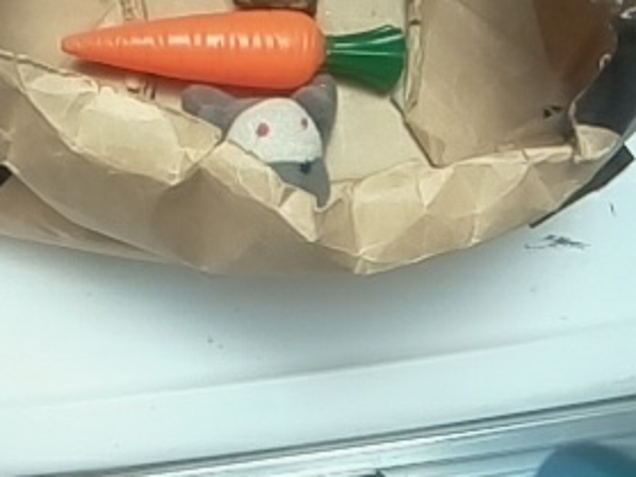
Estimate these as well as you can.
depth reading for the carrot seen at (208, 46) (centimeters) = 27.4
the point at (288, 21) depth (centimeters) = 27.9
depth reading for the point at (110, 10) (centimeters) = 29.1
